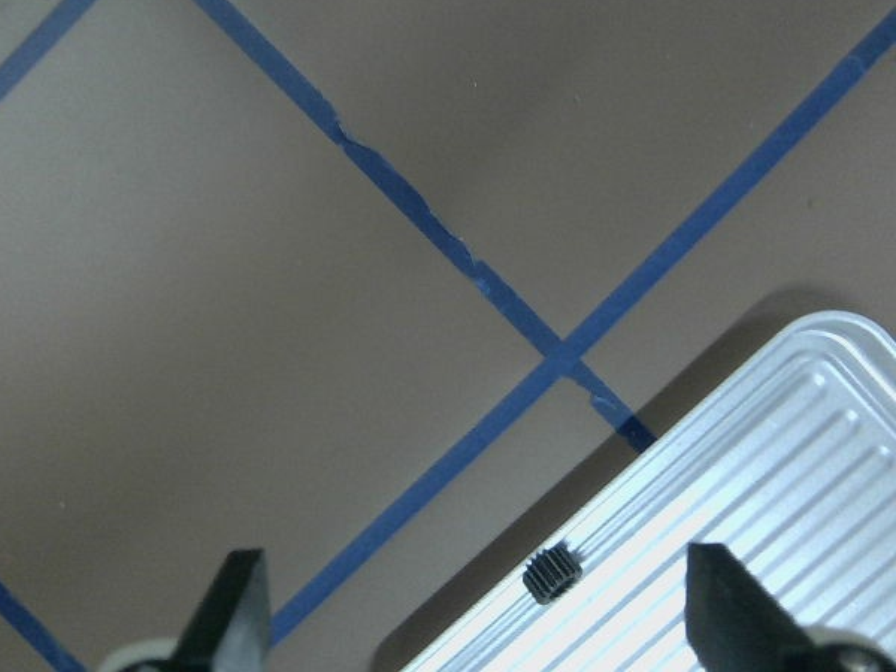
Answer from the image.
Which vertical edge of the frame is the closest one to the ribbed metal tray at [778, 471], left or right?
Right
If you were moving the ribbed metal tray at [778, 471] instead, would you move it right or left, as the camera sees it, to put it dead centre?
Left
